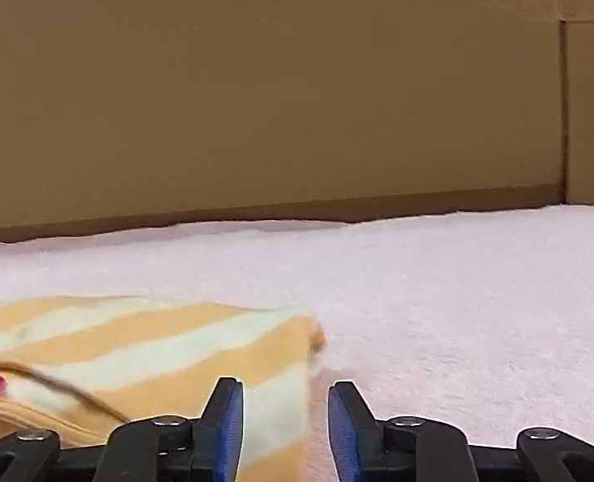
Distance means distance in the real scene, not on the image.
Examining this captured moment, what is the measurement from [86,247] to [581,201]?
445mm

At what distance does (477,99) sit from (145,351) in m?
0.37

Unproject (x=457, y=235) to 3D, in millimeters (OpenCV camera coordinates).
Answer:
(117, -4, 438)

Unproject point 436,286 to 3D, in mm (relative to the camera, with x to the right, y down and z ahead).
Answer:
(82, 27, 358)

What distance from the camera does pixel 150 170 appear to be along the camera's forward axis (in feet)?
1.79

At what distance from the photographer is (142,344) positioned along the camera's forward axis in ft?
0.73

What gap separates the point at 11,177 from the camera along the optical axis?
57.0 centimetres

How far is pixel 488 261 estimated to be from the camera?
379 mm

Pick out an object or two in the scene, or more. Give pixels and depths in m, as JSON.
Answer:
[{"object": "folded striped cloth", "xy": [115, 332], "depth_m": 0.231}, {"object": "pink towel", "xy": [569, 300], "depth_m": 0.308}]

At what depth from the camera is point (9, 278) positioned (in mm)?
494

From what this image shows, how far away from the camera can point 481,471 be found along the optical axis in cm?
8.4

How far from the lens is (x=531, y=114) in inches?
18.75

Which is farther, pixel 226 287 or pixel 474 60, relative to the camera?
pixel 474 60

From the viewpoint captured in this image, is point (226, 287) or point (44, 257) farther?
point (44, 257)

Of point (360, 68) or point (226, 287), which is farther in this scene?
point (360, 68)

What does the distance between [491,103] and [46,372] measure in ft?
1.32

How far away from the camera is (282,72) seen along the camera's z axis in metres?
0.49

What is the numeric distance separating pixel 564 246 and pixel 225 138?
29.4 cm
